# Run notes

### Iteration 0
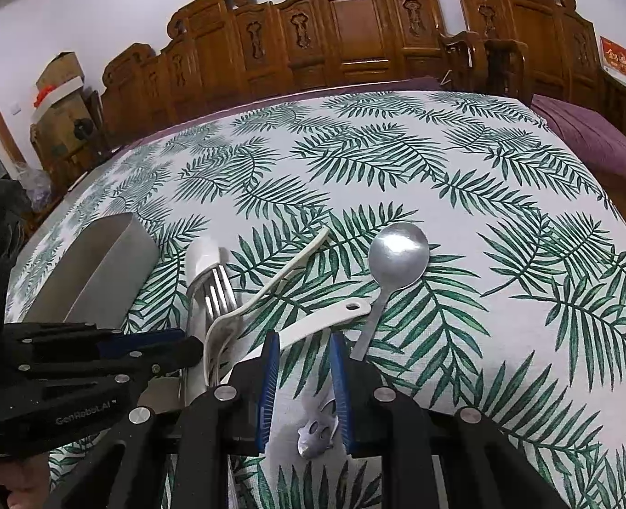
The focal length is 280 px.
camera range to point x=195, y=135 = 0.592 m.

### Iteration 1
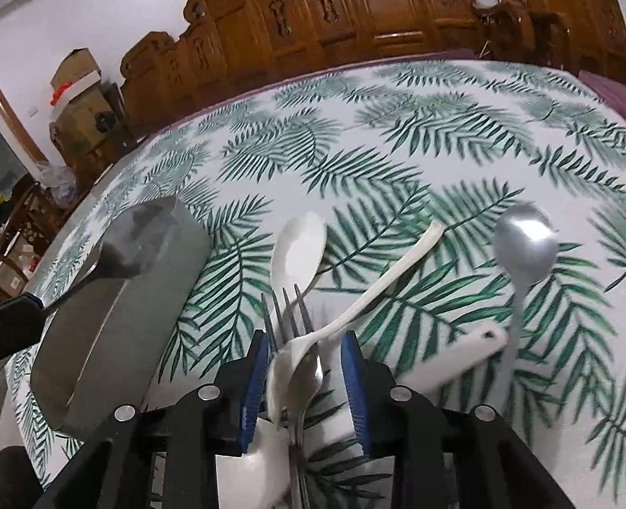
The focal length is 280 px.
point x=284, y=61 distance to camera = 1.055 m.

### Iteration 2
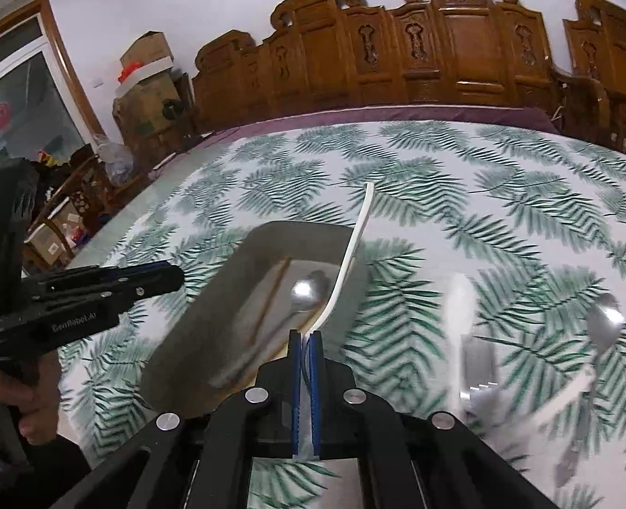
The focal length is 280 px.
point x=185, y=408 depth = 0.209 m.

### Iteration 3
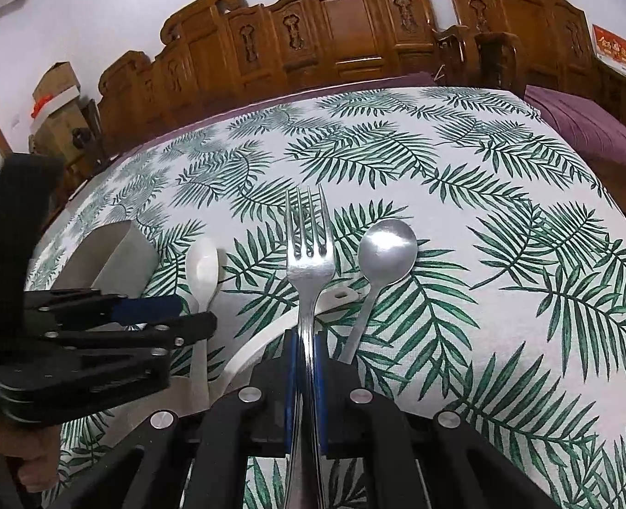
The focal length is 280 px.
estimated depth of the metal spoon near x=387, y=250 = 0.183 m.
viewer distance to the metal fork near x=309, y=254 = 0.148 m.
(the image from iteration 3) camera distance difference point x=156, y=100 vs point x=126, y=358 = 1.211 m.
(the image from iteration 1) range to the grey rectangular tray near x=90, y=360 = 0.124 m.

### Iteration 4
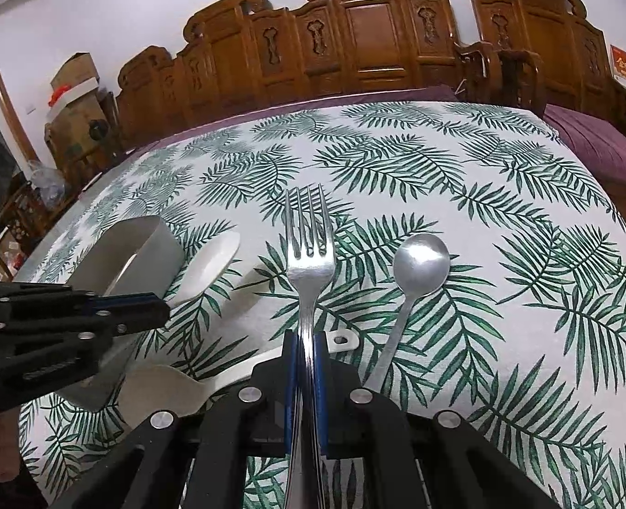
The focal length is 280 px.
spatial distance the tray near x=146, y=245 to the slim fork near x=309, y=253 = 0.174 m.
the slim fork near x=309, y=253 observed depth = 0.149 m.
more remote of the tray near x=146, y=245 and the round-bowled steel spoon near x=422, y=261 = The tray.
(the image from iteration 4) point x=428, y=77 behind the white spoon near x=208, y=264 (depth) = 0.733 m.

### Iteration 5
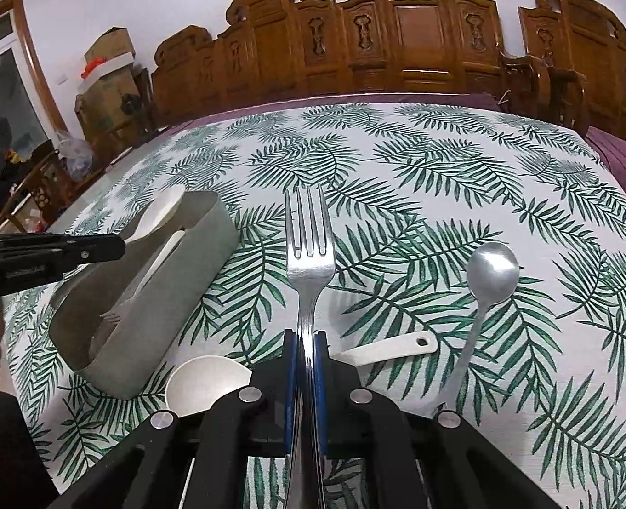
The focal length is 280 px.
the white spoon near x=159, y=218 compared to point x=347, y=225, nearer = The white spoon near x=159, y=218.
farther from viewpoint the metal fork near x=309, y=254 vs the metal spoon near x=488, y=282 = The metal spoon.
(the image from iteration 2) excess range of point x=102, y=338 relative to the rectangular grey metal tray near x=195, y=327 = 0.083 m.
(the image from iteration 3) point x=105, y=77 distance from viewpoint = 1.248 m.
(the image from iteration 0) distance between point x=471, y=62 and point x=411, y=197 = 0.523 m.
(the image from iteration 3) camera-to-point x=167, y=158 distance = 0.562 m.
